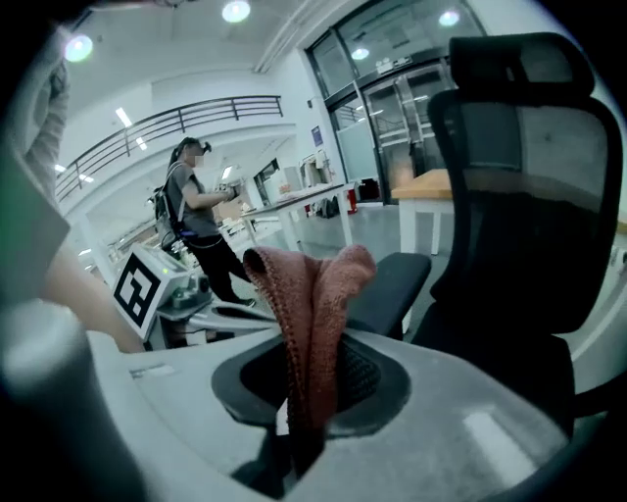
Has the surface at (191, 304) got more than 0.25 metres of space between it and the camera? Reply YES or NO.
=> NO
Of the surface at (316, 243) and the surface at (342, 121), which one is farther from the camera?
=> surface at (342, 121)
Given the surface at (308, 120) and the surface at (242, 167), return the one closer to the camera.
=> surface at (308, 120)
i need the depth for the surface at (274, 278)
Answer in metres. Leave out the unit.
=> 0.08
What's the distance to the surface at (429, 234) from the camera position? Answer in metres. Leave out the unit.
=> 1.44
